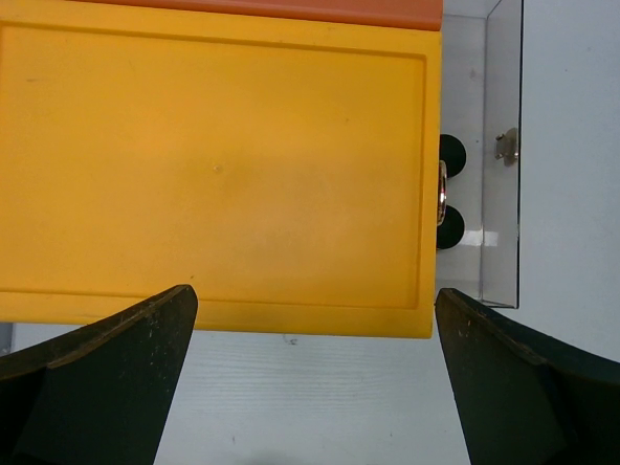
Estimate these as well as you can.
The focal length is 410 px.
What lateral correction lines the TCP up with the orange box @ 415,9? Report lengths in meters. 0.049 meters to the right, approximately.
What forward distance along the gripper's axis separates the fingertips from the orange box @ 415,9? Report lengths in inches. Approx. 6.0 inches.
